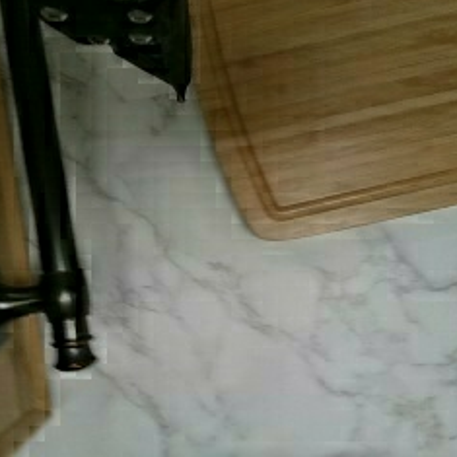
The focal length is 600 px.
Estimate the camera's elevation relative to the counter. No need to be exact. 431 mm
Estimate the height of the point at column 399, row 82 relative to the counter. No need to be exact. 19 mm
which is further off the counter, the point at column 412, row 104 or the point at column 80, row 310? The point at column 80, row 310
